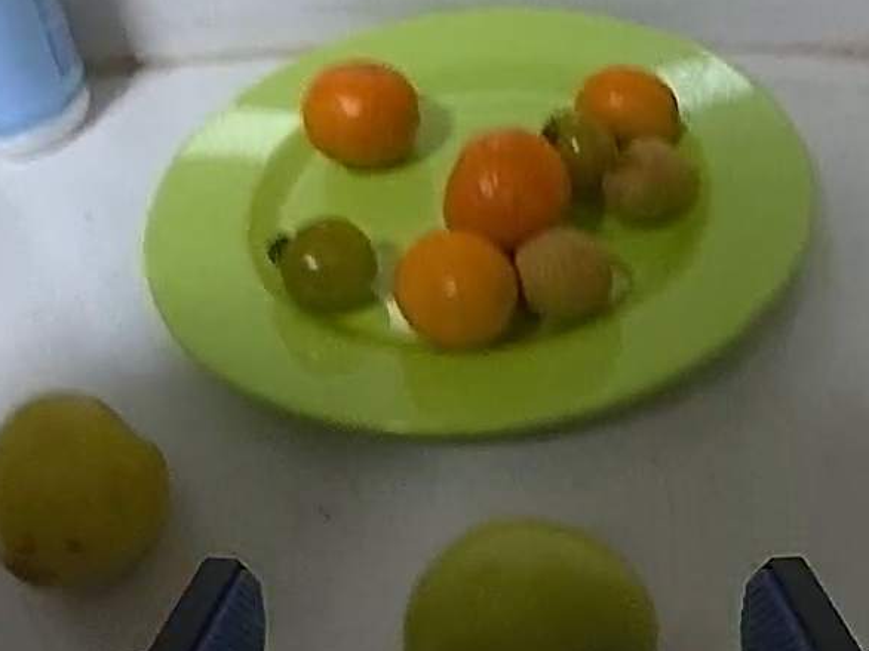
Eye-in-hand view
Edge to edge, how wide is the orange @ x=453, y=285?
Answer: Approx. 3cm
the lime-green plate @ x=246, y=178 vs the green apple @ x=534, y=633, which is further away
Answer: The lime-green plate
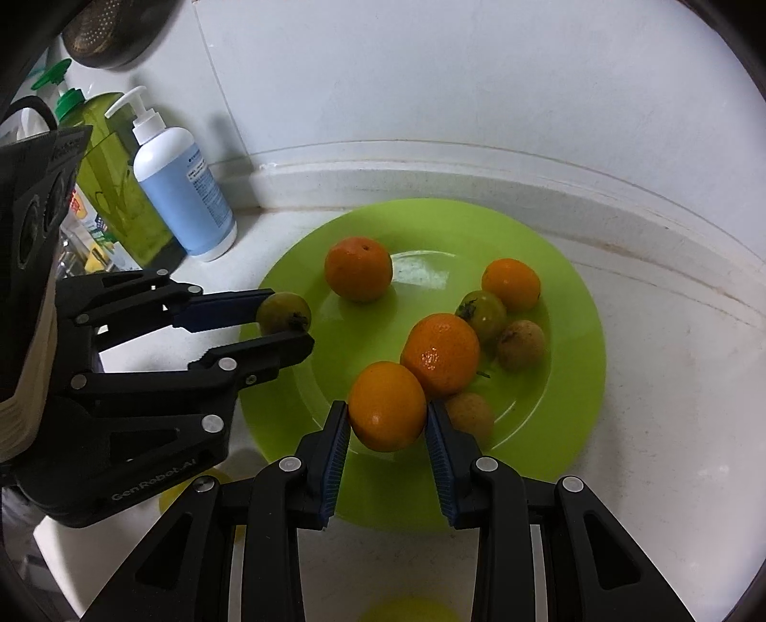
the green soap bottle @ x=155, y=247 vs the green tomato @ x=482, y=309, which is further away
Answer: The green soap bottle
